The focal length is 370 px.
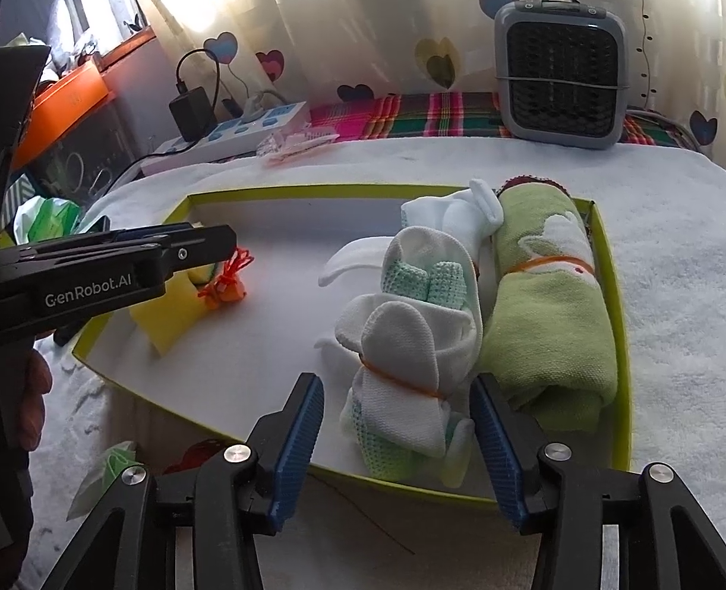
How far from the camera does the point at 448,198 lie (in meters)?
0.159

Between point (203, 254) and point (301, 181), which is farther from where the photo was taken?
point (301, 181)

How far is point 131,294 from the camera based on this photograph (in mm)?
105

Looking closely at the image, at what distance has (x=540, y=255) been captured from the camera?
130 mm

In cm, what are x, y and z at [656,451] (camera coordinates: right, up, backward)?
(11.9, -6.6, -10.5)

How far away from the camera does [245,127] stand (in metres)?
0.393

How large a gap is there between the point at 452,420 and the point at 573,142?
27.2 centimetres

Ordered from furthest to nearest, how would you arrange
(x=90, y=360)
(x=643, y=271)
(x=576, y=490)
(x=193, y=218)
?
(x=193, y=218) > (x=90, y=360) > (x=643, y=271) > (x=576, y=490)

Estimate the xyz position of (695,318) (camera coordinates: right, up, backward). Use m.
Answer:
(0.175, -0.014, -0.134)

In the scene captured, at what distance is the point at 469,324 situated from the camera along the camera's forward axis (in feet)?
0.344

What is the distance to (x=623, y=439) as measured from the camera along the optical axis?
9.0cm

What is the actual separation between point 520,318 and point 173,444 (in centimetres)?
17.4

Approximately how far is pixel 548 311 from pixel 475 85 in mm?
377

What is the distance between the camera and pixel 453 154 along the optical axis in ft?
0.939

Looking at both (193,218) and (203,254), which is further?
(193,218)

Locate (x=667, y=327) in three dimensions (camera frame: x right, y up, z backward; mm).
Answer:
(153, -17, -137)

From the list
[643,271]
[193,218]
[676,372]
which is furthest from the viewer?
[193,218]

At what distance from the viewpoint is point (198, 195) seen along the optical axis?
0.817 ft

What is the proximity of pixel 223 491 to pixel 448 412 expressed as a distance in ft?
0.232

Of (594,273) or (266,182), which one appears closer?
(594,273)

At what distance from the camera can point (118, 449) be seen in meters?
0.125

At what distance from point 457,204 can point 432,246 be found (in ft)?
0.180

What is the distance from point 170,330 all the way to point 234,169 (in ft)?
0.678
